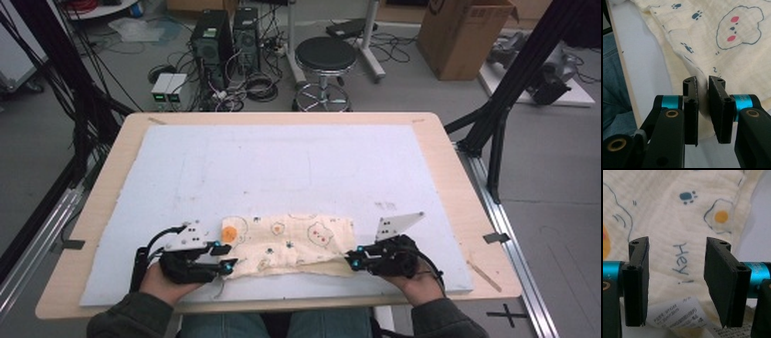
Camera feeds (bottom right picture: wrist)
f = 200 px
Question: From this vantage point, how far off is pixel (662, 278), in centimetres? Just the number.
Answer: 11.9

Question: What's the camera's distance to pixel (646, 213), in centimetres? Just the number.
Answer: 15.9

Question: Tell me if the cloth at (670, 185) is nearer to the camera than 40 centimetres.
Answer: Yes.

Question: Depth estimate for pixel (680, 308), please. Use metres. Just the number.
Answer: 0.092

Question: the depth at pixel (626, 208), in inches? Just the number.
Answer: 5.8

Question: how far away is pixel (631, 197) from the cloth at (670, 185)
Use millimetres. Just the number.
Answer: 46

